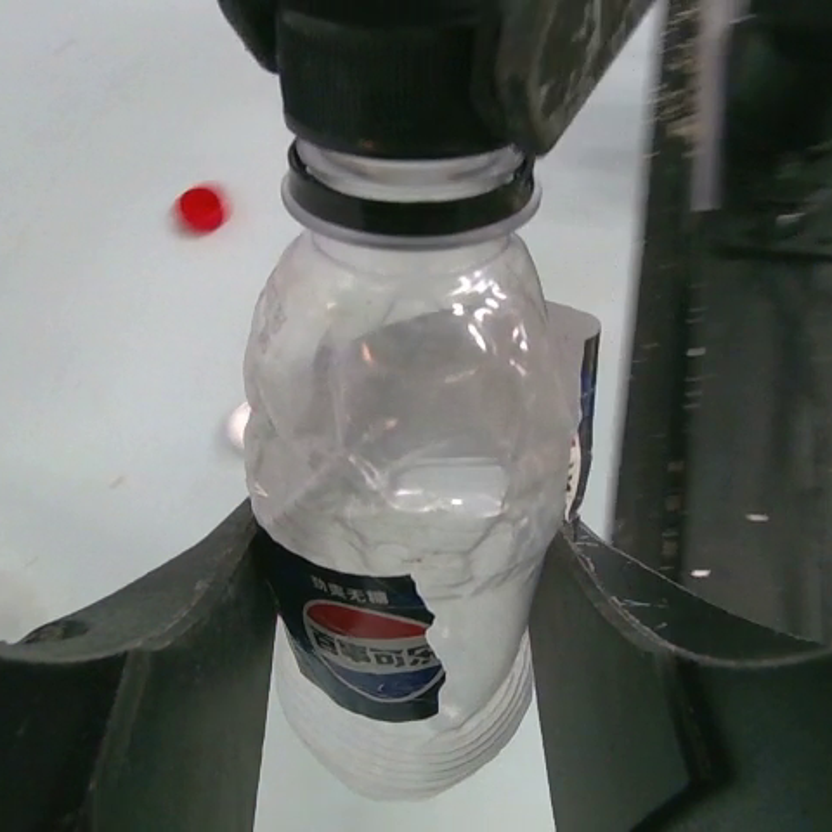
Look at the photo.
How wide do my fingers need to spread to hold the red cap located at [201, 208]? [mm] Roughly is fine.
32 mm
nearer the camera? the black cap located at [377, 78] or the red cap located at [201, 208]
the black cap
